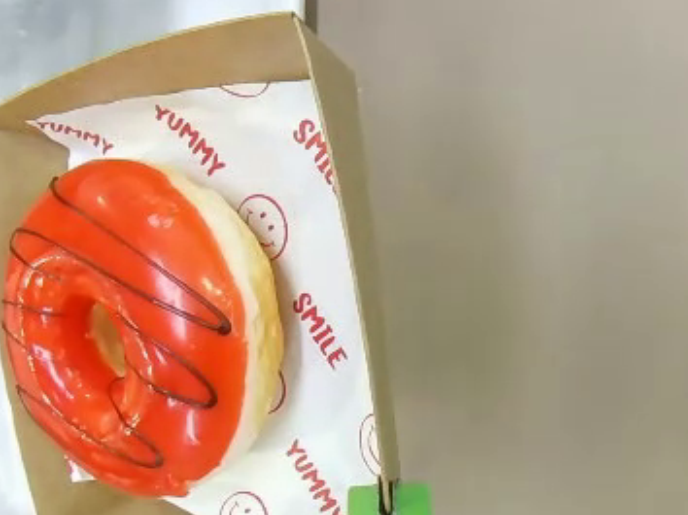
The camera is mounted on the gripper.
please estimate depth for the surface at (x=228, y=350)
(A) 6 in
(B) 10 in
A
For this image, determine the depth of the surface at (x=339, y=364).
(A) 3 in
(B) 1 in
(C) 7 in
C
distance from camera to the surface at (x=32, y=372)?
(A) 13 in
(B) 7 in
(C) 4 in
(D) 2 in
B
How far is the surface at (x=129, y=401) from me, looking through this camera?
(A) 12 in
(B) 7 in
B
